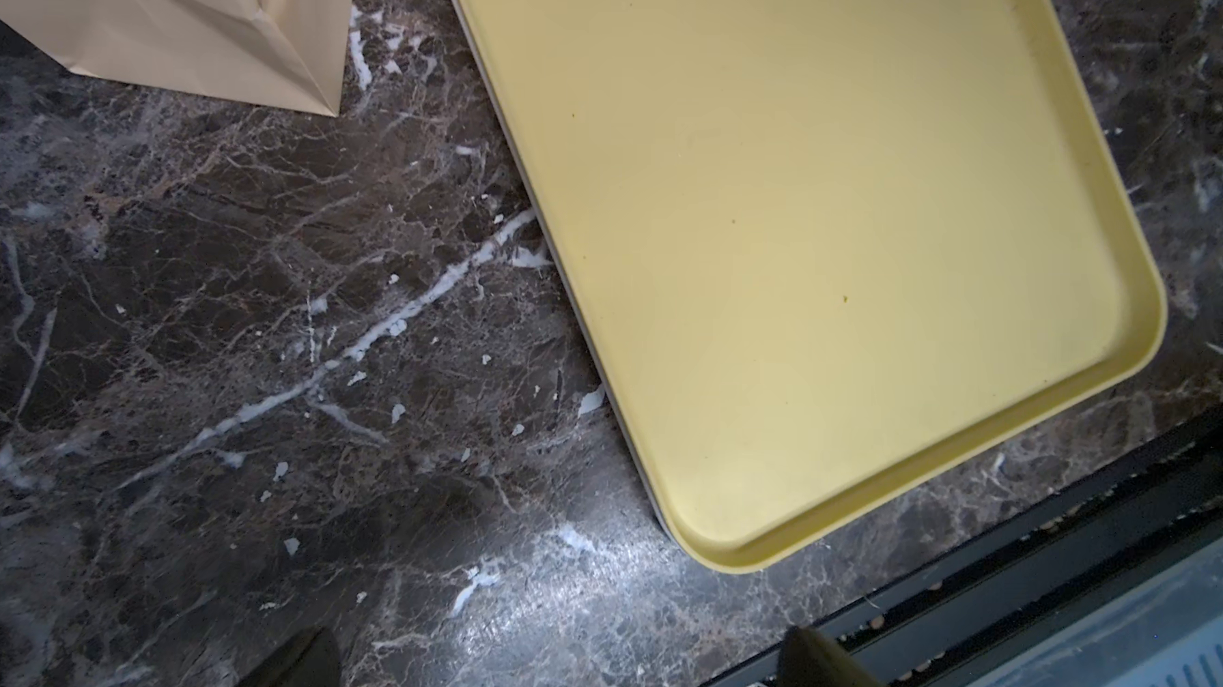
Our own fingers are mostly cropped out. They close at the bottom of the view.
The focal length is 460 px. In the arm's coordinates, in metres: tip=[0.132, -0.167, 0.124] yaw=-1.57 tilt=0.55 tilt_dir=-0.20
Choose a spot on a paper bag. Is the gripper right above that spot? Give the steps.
Paper bag: at (255, 47)
Spot straight below the gripper: (529, 527)
Offset right in the picture ≈ -0.106 m
Offset up in the picture ≈ 0.179 m
Picture right, in the arm's axes = (cos(yaw), sin(yaw)) = (cos(-1.57), sin(-1.57)) = (0.001, -1.000)
Picture up, in the arm's axes = (-sin(yaw), cos(yaw)) = (1.000, 0.001)
Move = offset right × picture right + offset up × picture up = -0.106 × (0.001, -1.000) + 0.179 × (1.000, 0.001) = (0.179, 0.106) m
Goal = tip + move = (0.132, -0.167) + (0.179, 0.106) = (0.311, -0.061) m
Distance to move = √(0.179² + 0.106²) = 0.208 m
Lined up (within 0.02 m)? 0.208 ≥ 0.02, so no
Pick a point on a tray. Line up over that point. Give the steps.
Tray: at (851, 254)
Spot straight below the gripper: (529, 527)
Offset right in the picture ≈ 0.156 m
Offset up in the picture ≈ 0.120 m
Picture right, in the arm's axes = (cos(yaw), sin(yaw)) = (cos(-1.57), sin(-1.57)) = (0.001, -1.000)
Picture up, in the arm's axes = (-sin(yaw), cos(yaw)) = (1.000, 0.001)
Move = offset right × picture right + offset up × picture up = 0.156 × (0.001, -1.000) + 0.120 × (1.000, 0.001) = (0.120, -0.156) m
Goal = tip + move = (0.132, -0.167) + (0.120, -0.156) = (0.252, -0.323) m
Distance to move = √(0.120² + (-0.156)²) = 0.197 m
Lined up to begin with (within 0.02 m)? 0.197 ≥ 0.02, so no
